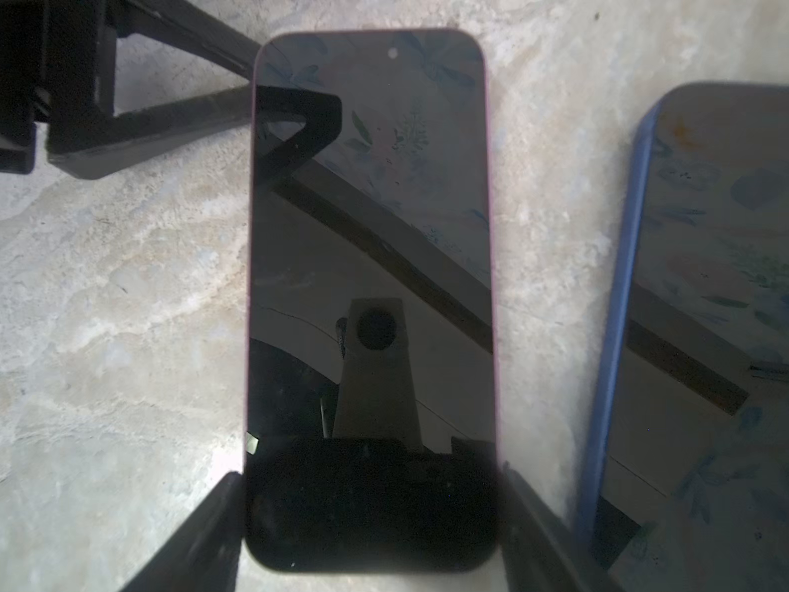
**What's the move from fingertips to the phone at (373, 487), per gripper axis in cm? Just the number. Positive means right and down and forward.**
(0.2, -0.4, -0.2)

